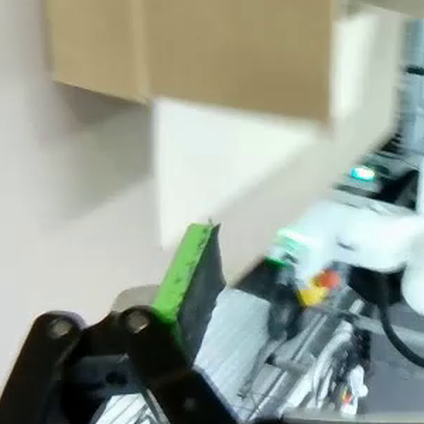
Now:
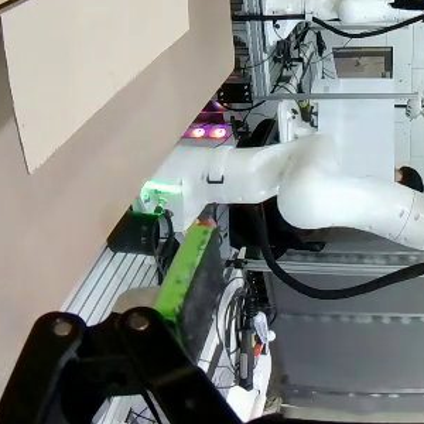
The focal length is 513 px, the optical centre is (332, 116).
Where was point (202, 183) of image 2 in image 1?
[334, 242]
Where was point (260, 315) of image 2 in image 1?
[358, 370]
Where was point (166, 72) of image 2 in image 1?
[321, 133]
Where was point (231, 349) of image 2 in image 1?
[320, 397]
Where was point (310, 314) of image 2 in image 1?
[404, 367]
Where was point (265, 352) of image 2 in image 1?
[352, 403]
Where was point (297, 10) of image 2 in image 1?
out of view
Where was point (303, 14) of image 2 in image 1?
out of view
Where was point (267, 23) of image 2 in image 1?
out of view
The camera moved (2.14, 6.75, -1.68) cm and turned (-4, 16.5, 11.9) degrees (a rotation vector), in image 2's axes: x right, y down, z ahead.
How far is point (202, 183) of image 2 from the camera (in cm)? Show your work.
In image 1: (334, 242)
Lens distortion: small
Corrected for the turn = (334, 242) rotated by (4, -16.5, -11.9) degrees = (208, 221)
Shift in y = 221 - 183 = 38 px
Pixels from centre = 221 - 116 = 105 px
Depth = (focal length * move down - pixels from centre * move ahead) / shift = (513 * 6.75 - 105 * (-1.68)) / 38 = (3462.75 - (-176.4)) / 38 = 3639.15 / 38 = 95.8 cm
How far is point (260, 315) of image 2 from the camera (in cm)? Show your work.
In image 1: (358, 370)
Lens distortion: too large to triangulate
Depth by eye ≈ 135.2 cm
